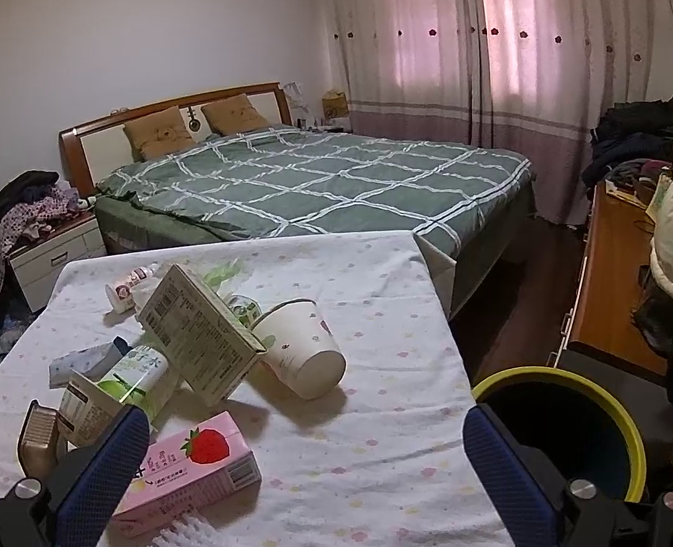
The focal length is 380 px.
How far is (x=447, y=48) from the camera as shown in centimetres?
264.3

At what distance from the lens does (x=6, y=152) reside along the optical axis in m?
1.576

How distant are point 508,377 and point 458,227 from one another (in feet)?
2.719

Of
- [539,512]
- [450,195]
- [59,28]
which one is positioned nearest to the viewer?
[539,512]

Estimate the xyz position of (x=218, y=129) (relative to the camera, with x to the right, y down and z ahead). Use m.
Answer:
(-0.850, -1.081, 2.579)

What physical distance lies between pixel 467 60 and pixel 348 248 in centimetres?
281.0

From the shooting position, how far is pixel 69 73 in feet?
5.752

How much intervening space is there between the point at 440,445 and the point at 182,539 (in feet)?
0.699

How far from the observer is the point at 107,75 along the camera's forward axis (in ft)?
6.446

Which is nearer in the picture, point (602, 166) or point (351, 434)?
point (351, 434)

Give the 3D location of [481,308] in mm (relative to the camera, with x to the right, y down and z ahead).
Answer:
(763, 174, 1894)

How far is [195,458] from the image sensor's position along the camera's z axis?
0.235m

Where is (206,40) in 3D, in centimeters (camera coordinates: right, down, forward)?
(-96.0, -184.9, 244.2)

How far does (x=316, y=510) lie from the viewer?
0.236 m

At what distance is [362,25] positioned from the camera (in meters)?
2.979

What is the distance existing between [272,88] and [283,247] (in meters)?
2.931

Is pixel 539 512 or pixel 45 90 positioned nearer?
pixel 539 512

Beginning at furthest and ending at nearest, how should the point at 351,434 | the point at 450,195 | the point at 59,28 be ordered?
1. the point at 59,28
2. the point at 450,195
3. the point at 351,434

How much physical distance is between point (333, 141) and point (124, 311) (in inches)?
90.99

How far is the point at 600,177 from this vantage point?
1831 millimetres

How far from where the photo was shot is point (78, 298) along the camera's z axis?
20.27 inches

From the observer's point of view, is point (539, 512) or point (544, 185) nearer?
point (539, 512)

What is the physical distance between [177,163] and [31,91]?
3.796 ft
